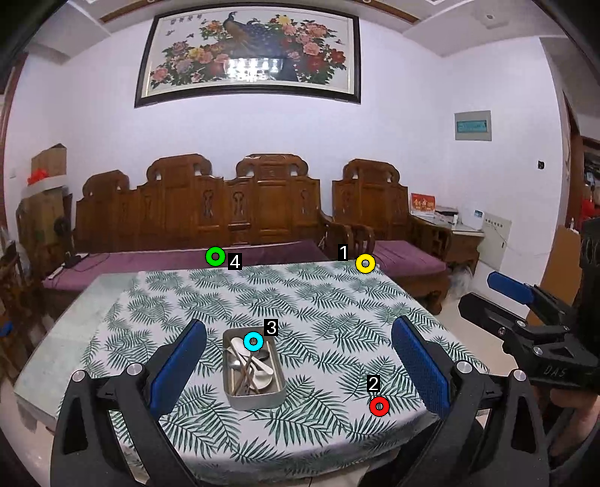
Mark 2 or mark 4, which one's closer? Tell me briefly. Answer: Should be mark 2.
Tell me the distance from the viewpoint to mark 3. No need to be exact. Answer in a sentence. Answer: It's about 22 in away.
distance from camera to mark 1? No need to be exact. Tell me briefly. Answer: 43 in from the camera.
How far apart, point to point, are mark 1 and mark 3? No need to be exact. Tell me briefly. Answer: Close to 28 in.
